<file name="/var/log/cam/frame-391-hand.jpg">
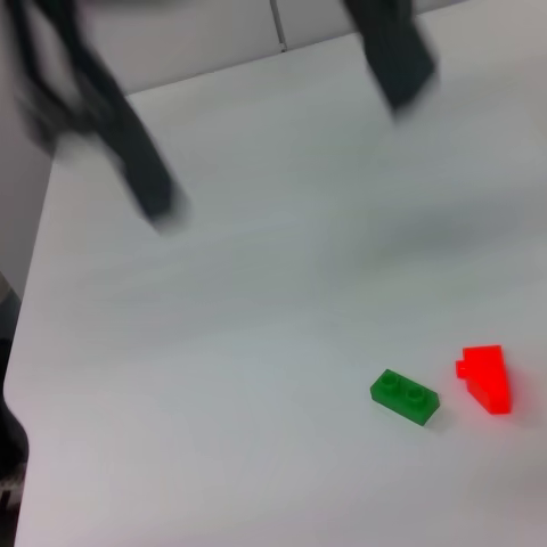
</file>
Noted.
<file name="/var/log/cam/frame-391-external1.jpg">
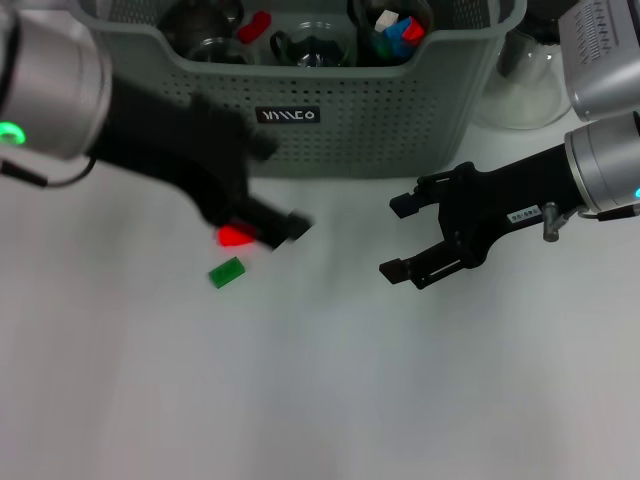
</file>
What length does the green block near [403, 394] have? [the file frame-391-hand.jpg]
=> 3 centimetres
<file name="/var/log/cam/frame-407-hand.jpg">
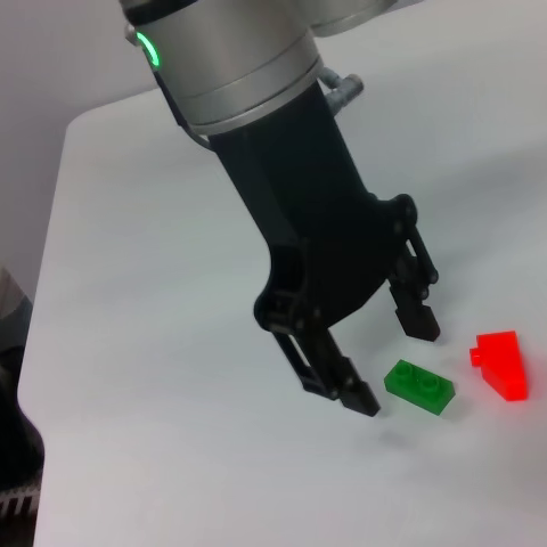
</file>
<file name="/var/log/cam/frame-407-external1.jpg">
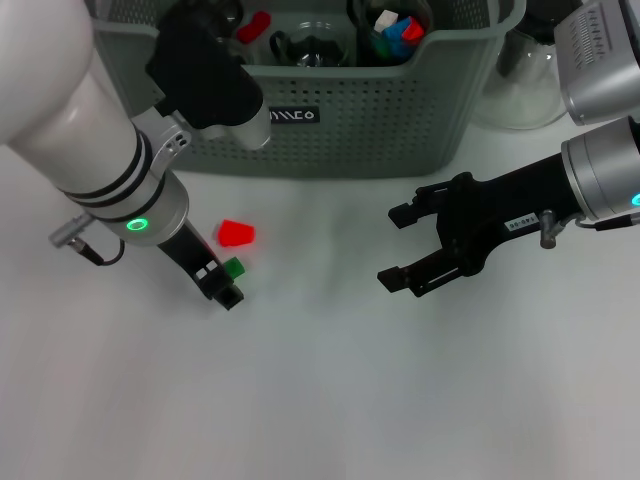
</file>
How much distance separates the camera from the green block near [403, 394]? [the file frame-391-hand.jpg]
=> 34 centimetres
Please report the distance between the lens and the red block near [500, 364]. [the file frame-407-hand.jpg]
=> 33 centimetres
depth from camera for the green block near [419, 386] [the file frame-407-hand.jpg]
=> 33 centimetres
